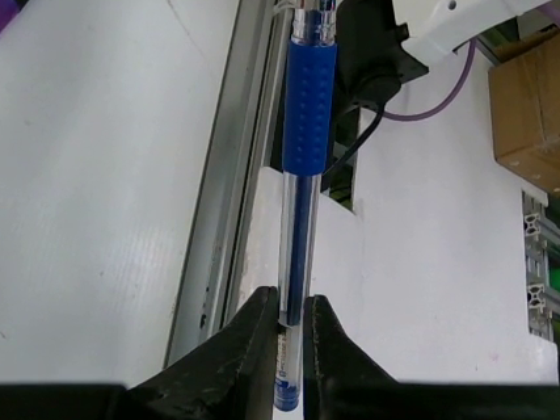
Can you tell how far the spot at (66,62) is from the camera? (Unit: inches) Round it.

16 in

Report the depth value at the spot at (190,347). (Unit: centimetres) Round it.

41 cm

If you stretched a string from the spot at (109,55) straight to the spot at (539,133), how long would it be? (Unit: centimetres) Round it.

61 cm

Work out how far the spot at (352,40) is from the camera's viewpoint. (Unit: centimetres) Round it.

45 cm

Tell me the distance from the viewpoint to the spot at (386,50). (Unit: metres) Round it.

0.42 m

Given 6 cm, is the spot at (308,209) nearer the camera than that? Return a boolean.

False

